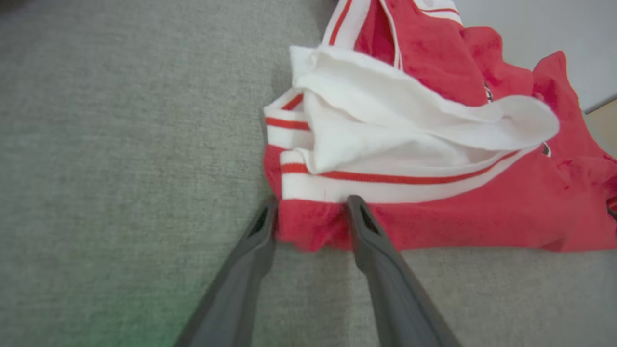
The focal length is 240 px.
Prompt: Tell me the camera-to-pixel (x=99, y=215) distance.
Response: 70 mm from the camera.

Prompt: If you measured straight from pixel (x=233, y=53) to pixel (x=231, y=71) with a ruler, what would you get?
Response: 13 mm

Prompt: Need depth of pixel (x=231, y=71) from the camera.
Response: About 111 mm.

